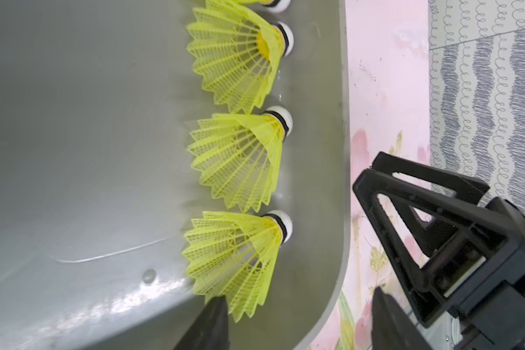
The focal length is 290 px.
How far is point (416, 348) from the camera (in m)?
0.071
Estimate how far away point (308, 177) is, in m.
0.239
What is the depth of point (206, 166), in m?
0.203
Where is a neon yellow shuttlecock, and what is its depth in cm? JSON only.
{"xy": [235, 242], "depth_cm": 21.8}
